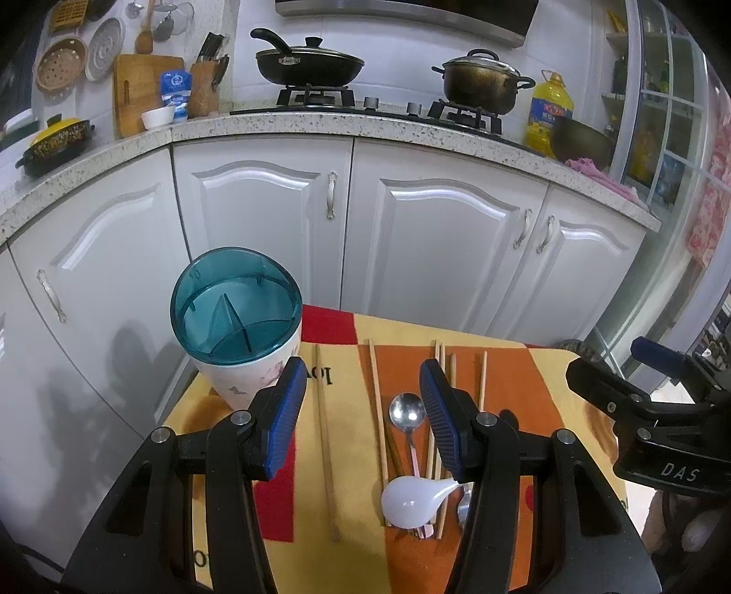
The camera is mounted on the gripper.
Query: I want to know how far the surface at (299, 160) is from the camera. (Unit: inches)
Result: 20.6 in
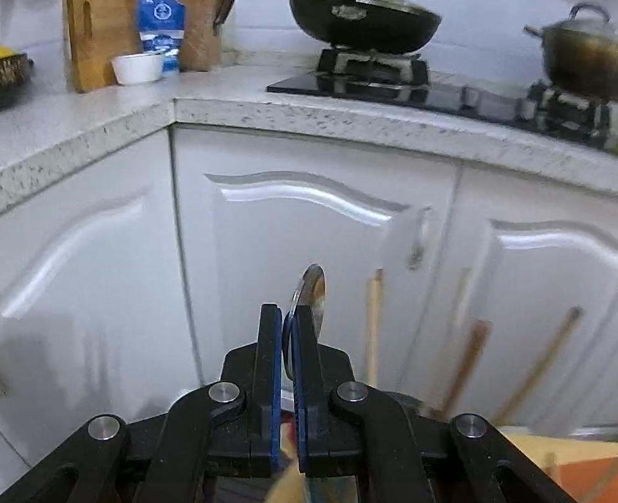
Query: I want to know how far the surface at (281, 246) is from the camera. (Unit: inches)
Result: 25.1 in
